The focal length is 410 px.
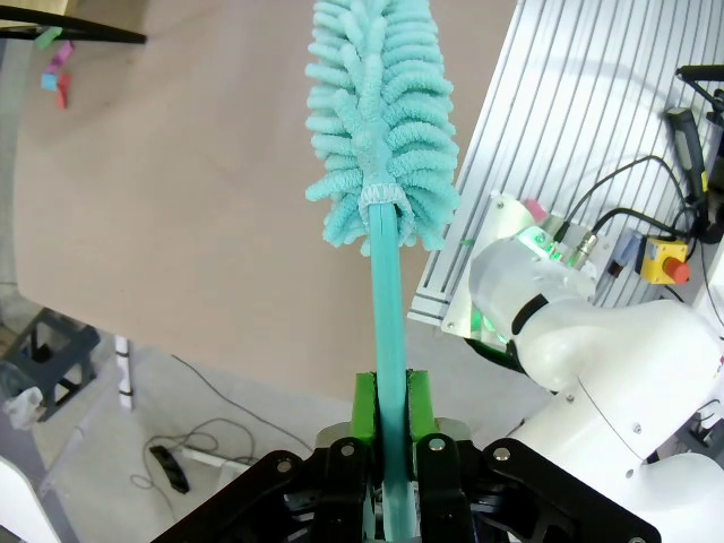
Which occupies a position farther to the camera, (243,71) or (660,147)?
(660,147)

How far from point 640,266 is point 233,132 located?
0.68 metres

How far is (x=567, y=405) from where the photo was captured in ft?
1.09

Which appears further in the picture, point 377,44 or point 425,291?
point 425,291

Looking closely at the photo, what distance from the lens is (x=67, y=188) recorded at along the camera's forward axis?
0.43m

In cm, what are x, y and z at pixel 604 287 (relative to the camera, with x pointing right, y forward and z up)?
(41.8, 64.2, -1.6)

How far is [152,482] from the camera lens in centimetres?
190.0

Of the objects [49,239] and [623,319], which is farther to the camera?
[49,239]

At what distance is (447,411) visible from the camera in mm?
1618

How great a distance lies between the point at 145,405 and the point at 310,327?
5.274ft

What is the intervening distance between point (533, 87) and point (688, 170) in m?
0.33

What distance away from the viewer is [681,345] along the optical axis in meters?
0.27

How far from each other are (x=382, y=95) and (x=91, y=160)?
1.511 ft

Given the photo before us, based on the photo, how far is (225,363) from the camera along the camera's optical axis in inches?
21.03

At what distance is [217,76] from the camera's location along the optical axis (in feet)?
1.29

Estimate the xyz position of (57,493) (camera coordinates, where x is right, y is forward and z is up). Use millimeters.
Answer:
(-2261, 2072, -1568)

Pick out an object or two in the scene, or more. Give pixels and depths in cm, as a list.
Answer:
- slim teal plastic handle (387, 307): 13.3 cm

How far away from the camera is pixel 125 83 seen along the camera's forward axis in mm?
387
